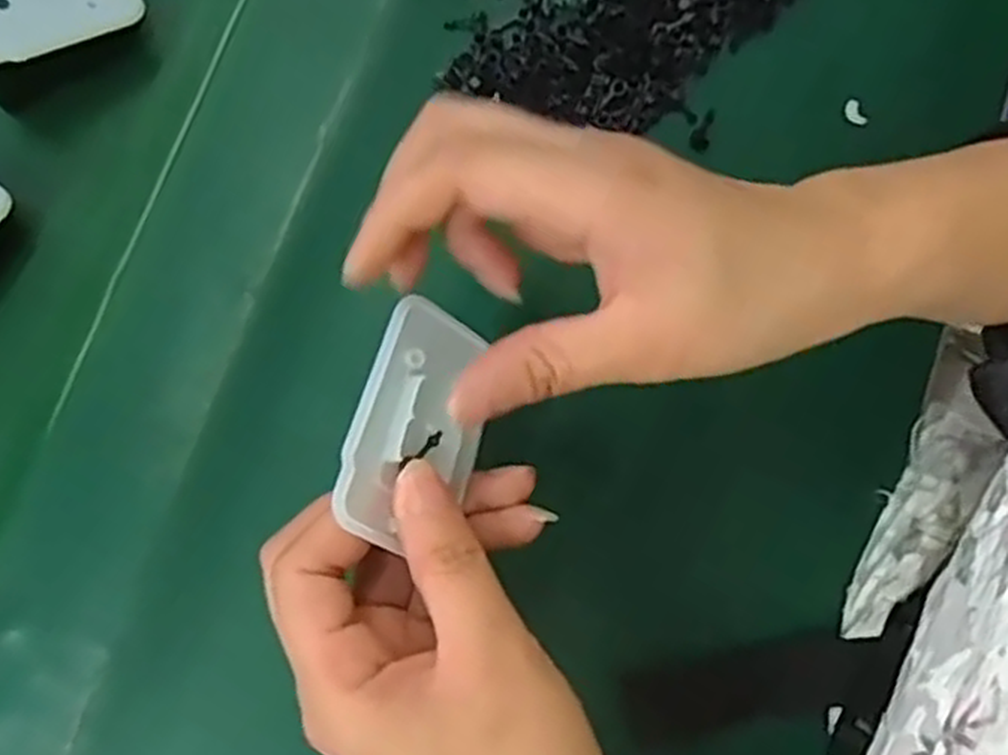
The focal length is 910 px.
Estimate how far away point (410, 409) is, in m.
0.25
